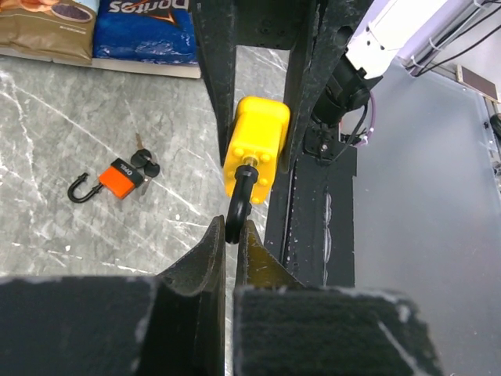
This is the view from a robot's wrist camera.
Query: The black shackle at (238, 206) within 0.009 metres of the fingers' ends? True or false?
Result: False.
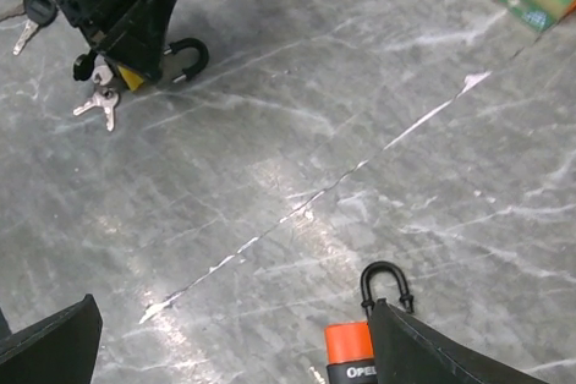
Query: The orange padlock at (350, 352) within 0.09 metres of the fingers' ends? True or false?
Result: False.
